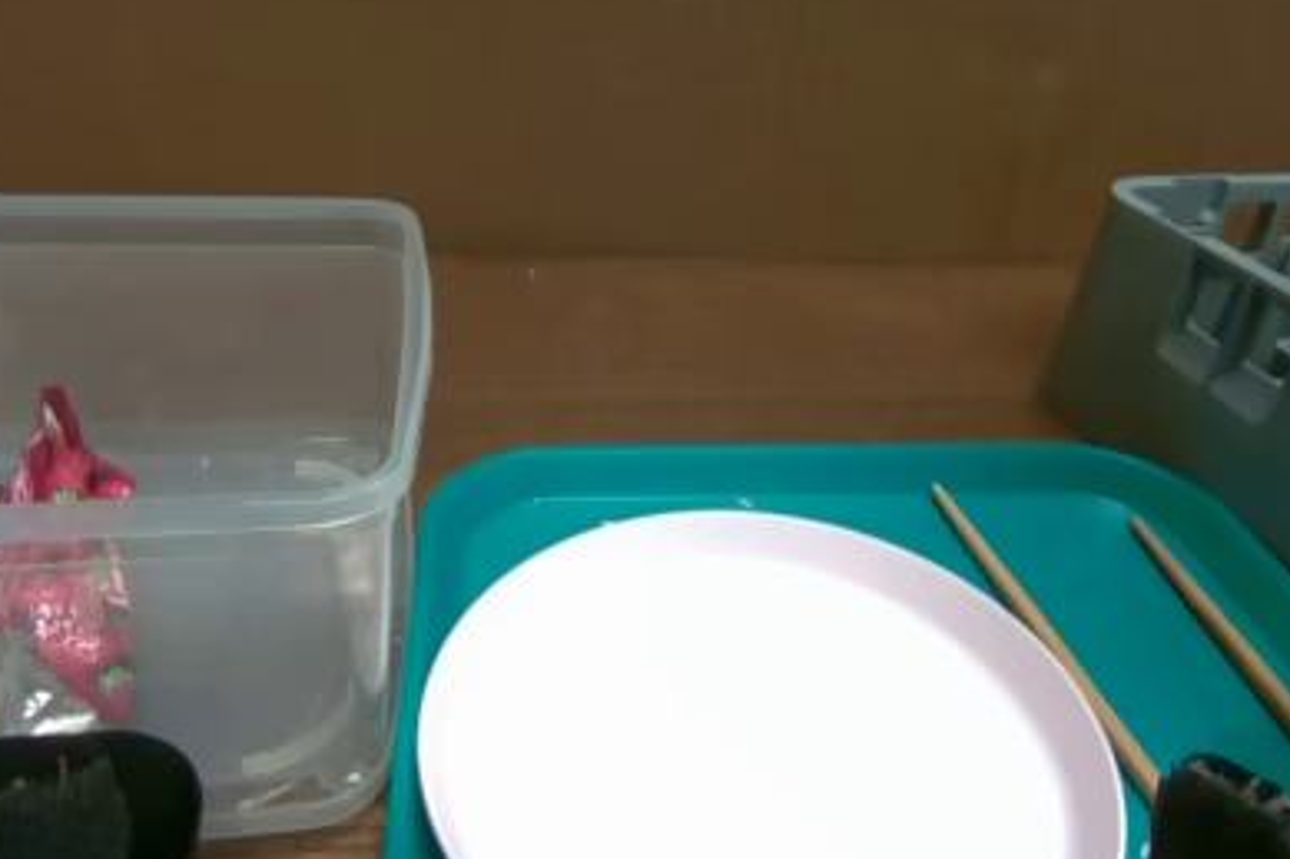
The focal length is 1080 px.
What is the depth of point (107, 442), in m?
0.404
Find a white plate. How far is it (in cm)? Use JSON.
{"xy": [767, 777], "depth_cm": 29.7}
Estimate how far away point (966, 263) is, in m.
0.651
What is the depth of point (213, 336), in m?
0.387
